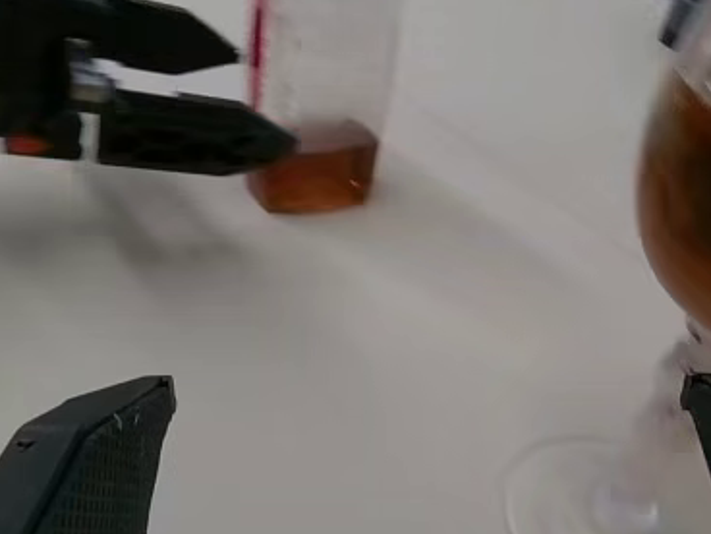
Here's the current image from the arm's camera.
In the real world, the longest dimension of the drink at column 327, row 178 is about 5.5 cm.
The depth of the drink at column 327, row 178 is 33.3 cm.
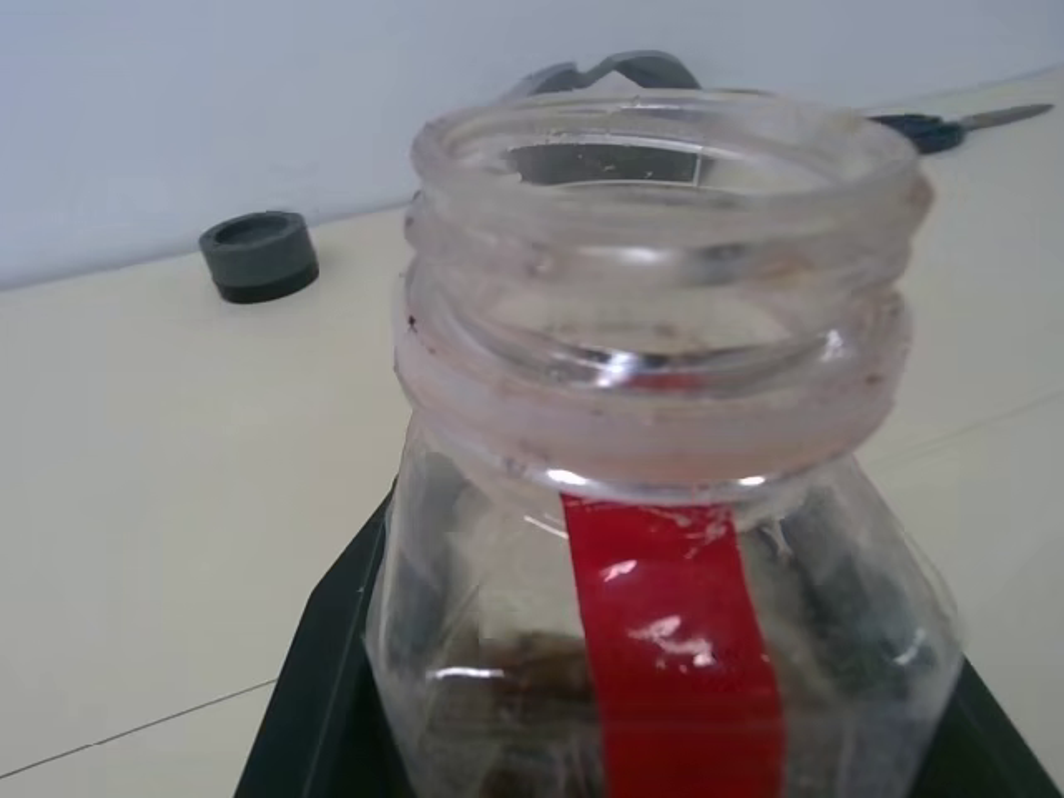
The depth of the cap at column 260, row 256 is 40.1 cm.
